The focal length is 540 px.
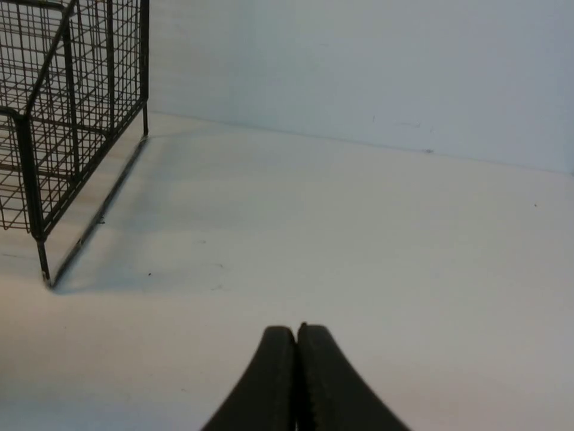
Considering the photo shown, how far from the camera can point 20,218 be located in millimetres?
390

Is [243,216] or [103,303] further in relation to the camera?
[243,216]

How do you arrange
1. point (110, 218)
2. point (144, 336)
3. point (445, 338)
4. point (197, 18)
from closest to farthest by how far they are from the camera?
1. point (144, 336)
2. point (445, 338)
3. point (110, 218)
4. point (197, 18)

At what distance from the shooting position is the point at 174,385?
29.4cm

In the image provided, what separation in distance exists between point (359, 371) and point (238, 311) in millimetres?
84

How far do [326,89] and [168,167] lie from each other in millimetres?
186

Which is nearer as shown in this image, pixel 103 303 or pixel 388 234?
pixel 103 303

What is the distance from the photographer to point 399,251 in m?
0.43

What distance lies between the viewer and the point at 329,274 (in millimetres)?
394

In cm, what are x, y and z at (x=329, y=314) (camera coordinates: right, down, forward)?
(2.8, 6.6, 35.9)

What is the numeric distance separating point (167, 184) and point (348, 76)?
21.9 cm

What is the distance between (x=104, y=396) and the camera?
0.28m

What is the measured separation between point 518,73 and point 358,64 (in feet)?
0.51

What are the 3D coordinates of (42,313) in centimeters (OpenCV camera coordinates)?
(-14.6, 5.8, 32.2)

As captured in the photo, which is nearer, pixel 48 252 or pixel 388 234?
pixel 48 252

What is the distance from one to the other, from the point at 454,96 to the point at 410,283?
0.25 m

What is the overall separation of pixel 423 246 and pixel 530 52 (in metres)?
0.24

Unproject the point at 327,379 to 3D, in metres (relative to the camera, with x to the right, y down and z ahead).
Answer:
(0.007, 0.027, 0.090)

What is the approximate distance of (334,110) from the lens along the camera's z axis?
0.57 m

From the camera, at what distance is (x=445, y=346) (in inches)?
13.75

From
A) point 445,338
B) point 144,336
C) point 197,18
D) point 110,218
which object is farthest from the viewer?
point 197,18

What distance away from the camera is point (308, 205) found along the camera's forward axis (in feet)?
1.54

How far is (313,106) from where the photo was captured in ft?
1.87
